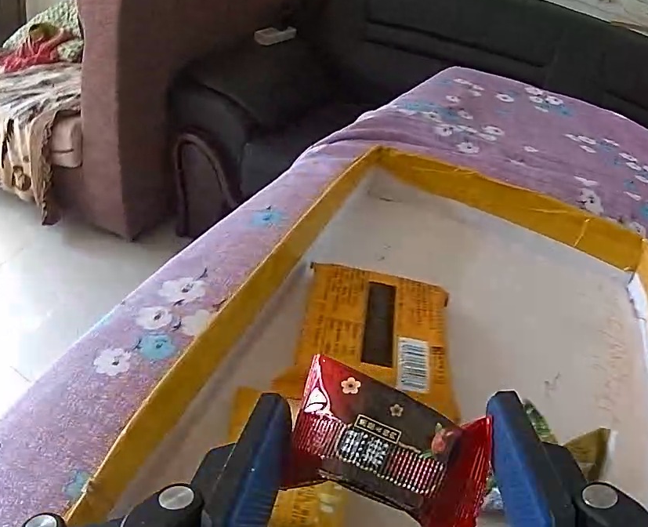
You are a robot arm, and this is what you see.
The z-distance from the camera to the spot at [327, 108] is 58.4 inches.
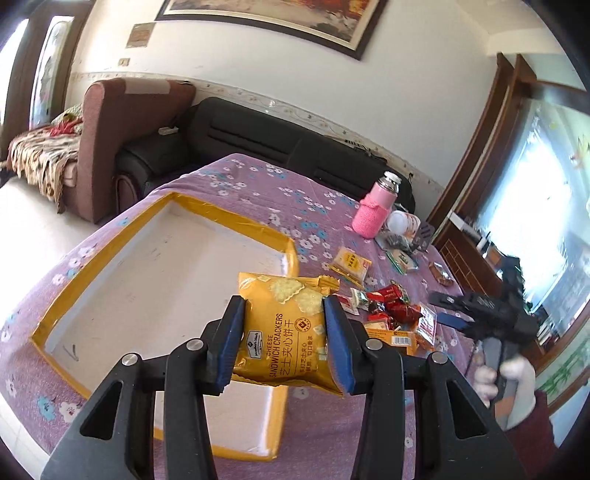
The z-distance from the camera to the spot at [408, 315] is 14.0 inches.
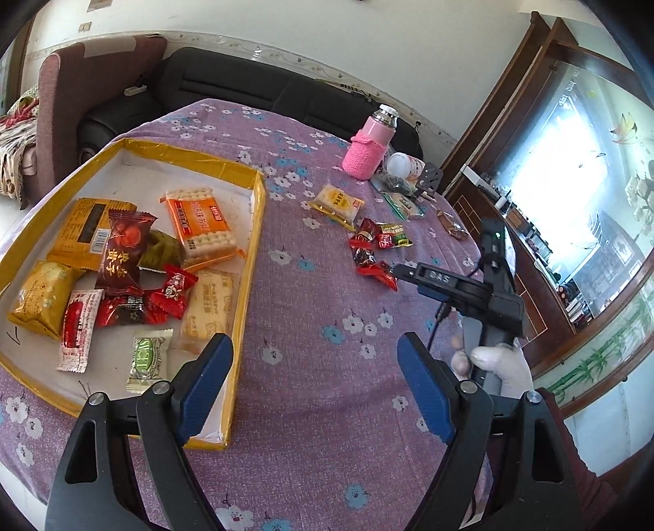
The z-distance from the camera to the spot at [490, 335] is 7.9 inches.
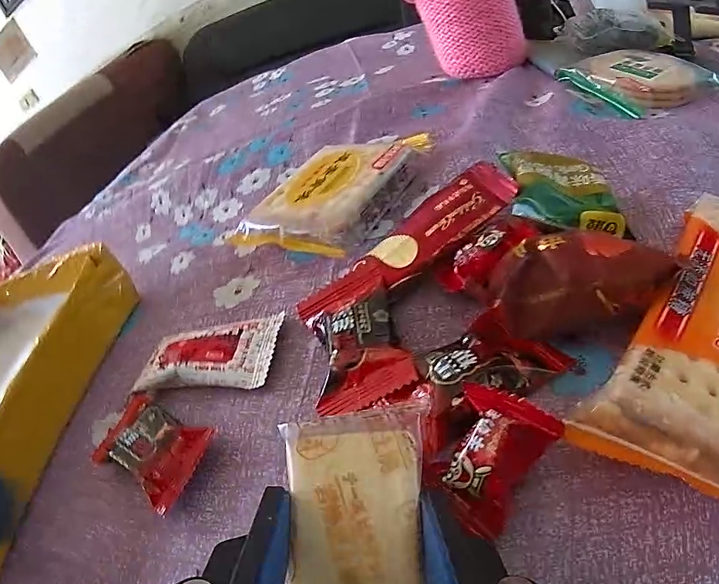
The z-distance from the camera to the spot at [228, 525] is 5.5 inches.
